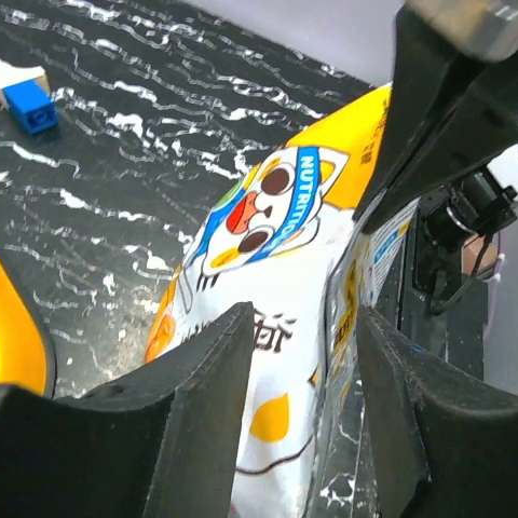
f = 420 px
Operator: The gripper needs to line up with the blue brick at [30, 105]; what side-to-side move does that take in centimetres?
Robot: Left by 29.0 centimetres
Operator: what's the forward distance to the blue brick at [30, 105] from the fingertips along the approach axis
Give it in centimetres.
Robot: 32.2 centimetres
